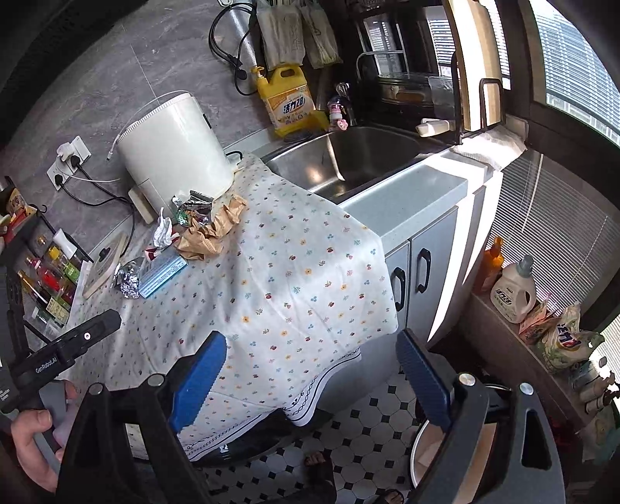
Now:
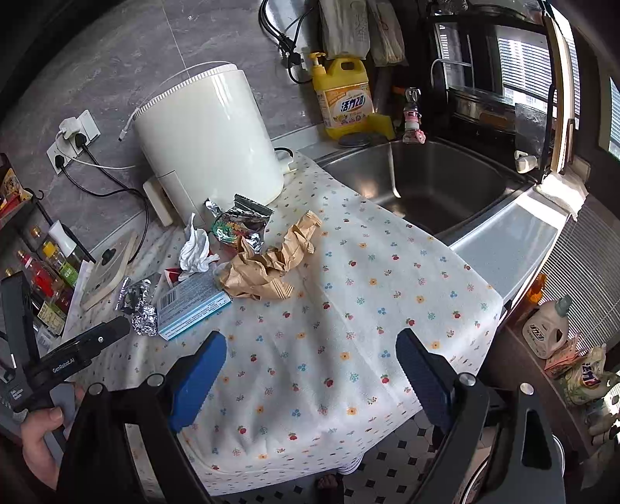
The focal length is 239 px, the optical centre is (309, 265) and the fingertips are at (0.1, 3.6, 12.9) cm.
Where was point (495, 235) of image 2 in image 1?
[390, 190]
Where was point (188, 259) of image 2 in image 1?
[159, 239]
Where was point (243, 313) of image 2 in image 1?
[193, 269]
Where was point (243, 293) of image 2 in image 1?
[192, 255]
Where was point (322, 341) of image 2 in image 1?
[233, 276]
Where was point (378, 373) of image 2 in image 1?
[264, 292]
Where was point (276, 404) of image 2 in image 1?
[202, 320]
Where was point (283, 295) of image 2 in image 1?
[213, 251]
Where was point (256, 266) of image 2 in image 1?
[197, 234]
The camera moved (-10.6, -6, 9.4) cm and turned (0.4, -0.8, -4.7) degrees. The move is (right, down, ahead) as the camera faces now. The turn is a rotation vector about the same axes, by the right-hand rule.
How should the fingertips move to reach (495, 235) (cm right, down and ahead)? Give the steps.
Match in image 1: (390, 190)
Lens distortion: too large to triangulate
Estimated depth ≈ 23.5 cm
Right of the camera ≈ 23.7 cm
Down from the camera ≈ -3.9 cm
Offset = (right, down, depth) − fingertips = (23.7, -3.9, 23.5) − (0.1, 3.6, 12.9) = (23.6, -7.5, 10.6) cm
Between the fingers? no
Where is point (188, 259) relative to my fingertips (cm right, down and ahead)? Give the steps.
Match in image 1: (159, 239)
Lens distortion: too large to triangulate
Estimated depth ≈ 27.5 cm
Right of the camera ≈ -15.3 cm
Down from the camera ≈ -0.7 cm
Offset = (right, down, depth) − fingertips = (-15.3, -0.7, 27.5) − (0.1, 3.6, 12.9) = (-15.4, -4.3, 14.6) cm
Between the fingers? no
